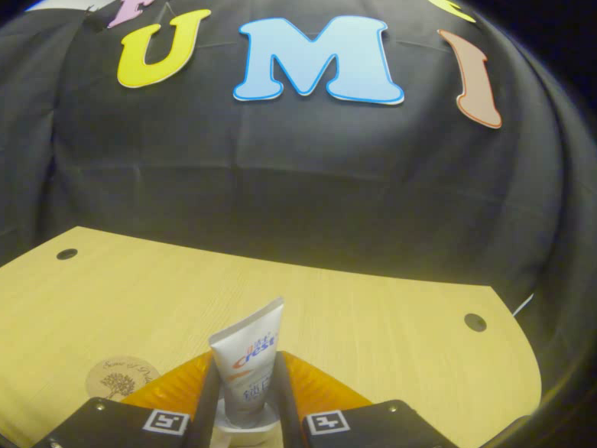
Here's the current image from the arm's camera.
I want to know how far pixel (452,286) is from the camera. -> Measured from the camera, pixel (452,286) is 396 millimeters away.
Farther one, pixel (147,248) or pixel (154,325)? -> In this photo, of pixel (147,248) and pixel (154,325), the more distant one is pixel (147,248).
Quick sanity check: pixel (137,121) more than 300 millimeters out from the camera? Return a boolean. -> True
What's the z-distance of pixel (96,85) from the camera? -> The distance between the lens and pixel (96,85) is 448 millimeters.
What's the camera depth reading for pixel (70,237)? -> From the look of it, pixel (70,237) is 404 millimeters from the camera.
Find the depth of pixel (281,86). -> In this image, the depth of pixel (281,86) is roughly 420 millimeters.
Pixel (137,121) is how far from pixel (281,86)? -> A straight line from pixel (281,86) to pixel (137,121) would be 377 millimeters long.
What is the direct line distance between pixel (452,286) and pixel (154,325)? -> The straight-line distance between pixel (452,286) and pixel (154,325) is 510 millimeters.
